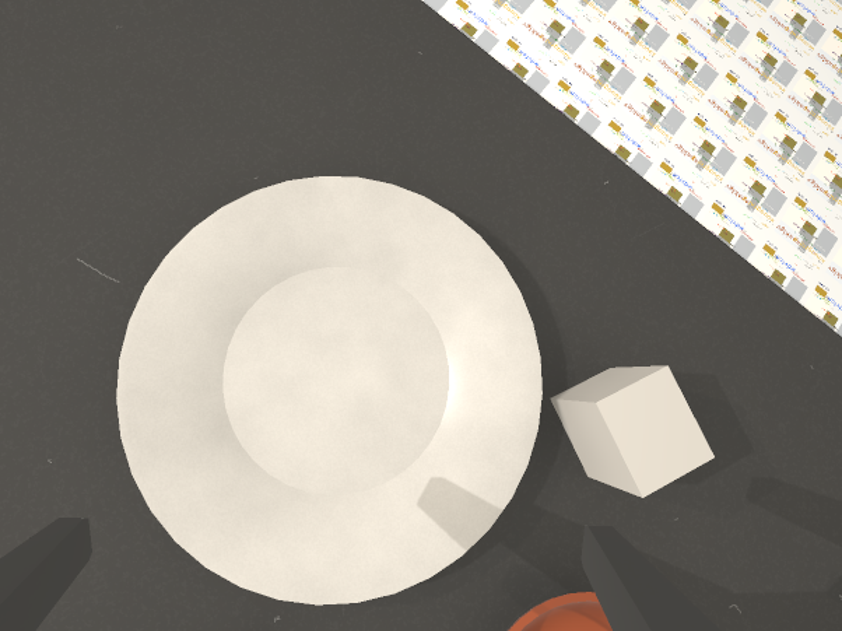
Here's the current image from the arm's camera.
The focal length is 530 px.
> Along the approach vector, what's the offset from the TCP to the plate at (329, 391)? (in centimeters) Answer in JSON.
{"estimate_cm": 9.3}
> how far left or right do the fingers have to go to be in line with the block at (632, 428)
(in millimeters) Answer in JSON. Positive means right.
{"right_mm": 94}
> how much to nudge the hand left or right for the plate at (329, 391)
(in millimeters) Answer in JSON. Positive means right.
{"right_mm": -13}
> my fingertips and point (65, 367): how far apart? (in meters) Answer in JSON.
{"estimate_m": 0.143}
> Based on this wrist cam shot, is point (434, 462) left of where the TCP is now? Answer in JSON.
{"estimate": false}
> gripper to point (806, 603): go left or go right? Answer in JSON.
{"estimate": "right"}
